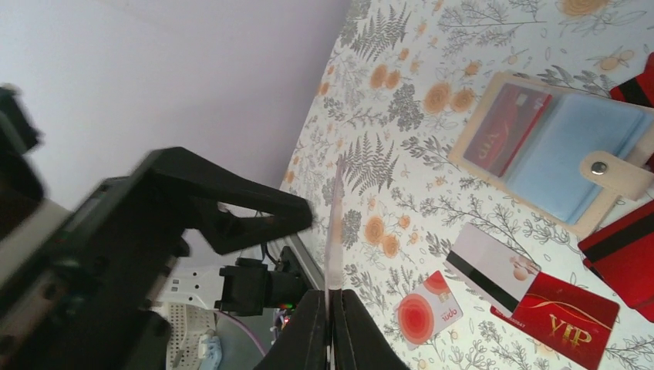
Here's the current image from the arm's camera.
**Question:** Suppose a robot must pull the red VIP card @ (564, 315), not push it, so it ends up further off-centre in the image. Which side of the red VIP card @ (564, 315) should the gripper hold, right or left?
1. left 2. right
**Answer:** 2

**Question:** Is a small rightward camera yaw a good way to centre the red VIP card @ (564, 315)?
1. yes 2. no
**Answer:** 1

